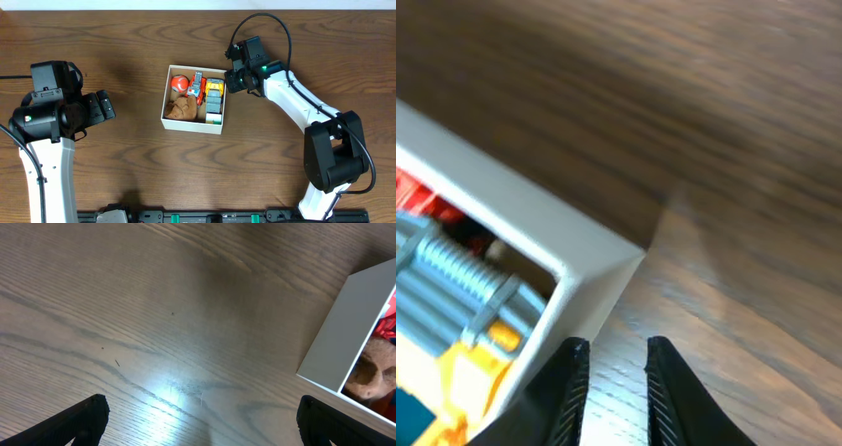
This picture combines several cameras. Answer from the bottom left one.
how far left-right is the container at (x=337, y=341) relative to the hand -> 19 centimetres right
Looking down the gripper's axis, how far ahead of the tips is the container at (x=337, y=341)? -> ~17 centimetres
